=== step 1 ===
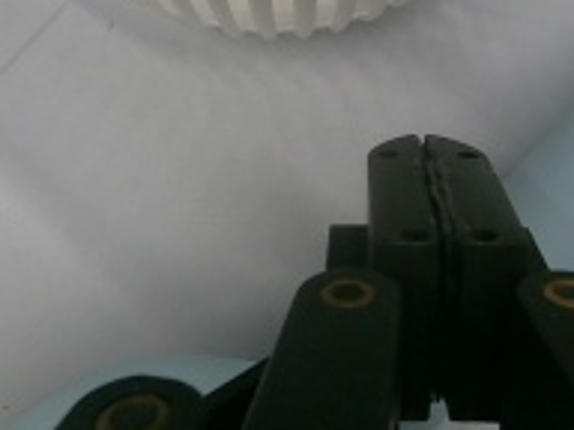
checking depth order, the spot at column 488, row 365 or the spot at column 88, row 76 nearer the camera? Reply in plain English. The spot at column 488, row 365 is closer to the camera.
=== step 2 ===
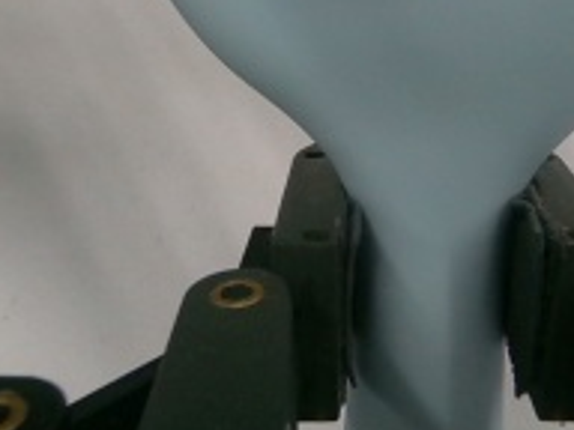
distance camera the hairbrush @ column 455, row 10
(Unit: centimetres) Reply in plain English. The depth is 7.1 cm.
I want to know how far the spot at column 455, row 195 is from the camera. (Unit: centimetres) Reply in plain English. Somewhere near 8.3 cm.
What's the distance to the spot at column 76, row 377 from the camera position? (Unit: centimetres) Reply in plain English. It's roughly 17.3 cm from the lens.
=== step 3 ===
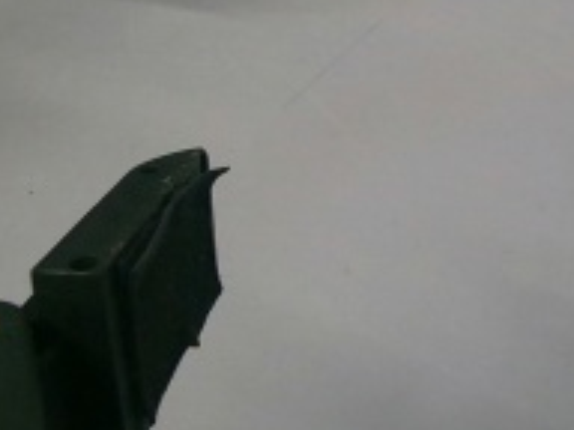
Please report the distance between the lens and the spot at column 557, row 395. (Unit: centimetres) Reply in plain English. About 14.8 cm from the camera.
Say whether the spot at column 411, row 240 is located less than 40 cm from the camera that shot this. yep
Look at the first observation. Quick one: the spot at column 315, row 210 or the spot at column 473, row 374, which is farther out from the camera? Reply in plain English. Probably the spot at column 315, row 210.
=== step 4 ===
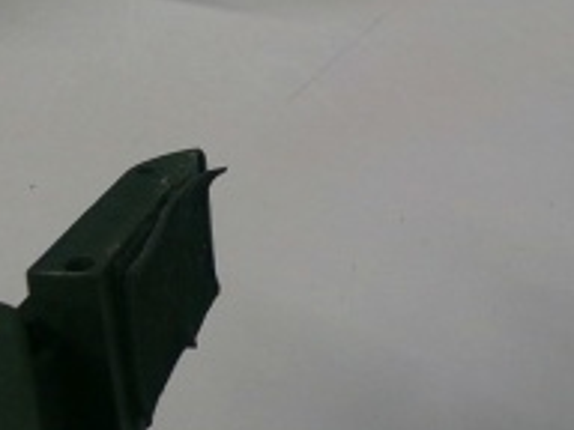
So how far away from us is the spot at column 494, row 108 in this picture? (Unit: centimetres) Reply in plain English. Somewhere near 22.7 cm.
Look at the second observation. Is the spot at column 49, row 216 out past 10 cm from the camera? yep
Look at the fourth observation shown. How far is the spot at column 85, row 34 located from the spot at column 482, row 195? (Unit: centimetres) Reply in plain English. I get 24.3 cm.
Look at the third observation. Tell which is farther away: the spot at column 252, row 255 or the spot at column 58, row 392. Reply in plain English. Probably the spot at column 252, row 255.
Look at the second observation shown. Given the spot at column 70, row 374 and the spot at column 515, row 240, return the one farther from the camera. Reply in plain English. The more distant is the spot at column 70, row 374.
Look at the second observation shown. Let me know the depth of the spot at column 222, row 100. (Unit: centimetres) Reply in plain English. The camera is 20.3 cm from the spot at column 222, row 100.
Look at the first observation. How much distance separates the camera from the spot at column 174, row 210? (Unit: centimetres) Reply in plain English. Somewhere near 13.7 cm.
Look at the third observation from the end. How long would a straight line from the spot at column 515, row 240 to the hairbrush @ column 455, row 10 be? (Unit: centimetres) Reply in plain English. Approximately 3.2 cm.
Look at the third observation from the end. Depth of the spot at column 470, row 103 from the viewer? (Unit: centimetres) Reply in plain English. Roughly 7.8 cm.
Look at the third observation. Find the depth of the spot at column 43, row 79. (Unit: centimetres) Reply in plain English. Roughly 33.2 cm.
